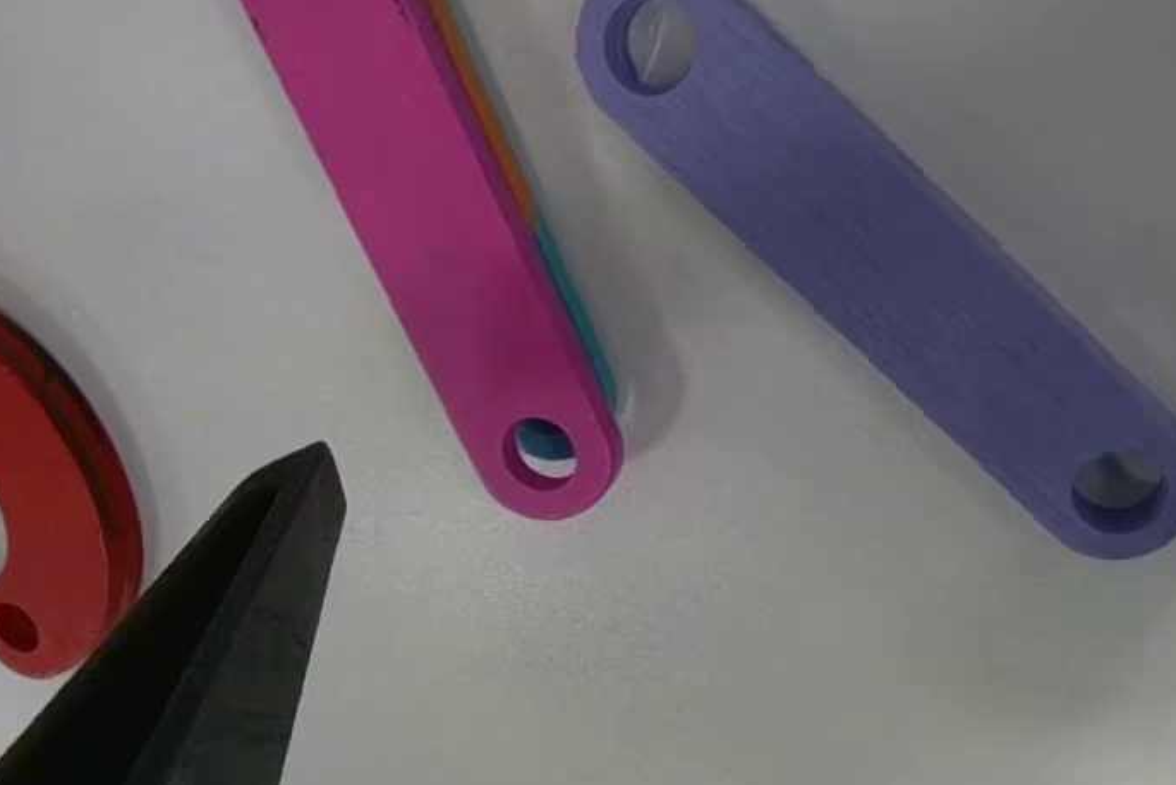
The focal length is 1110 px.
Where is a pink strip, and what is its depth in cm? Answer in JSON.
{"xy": [411, 193], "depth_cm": 12.9}
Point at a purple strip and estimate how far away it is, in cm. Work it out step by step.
Location: (886, 261)
Opposite edges: (827, 322), (946, 196)
Size in pixels = sqrt((946 - 827)^2 + (322 - 196)^2) = 173 px
Actual size: about 1.9 cm
Distance = focal length * actual size / size in pixels = 1110 * 1.9 / 173 = 12.2 cm
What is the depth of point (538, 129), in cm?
13.3
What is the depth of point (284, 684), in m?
0.106
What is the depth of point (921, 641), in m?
0.146
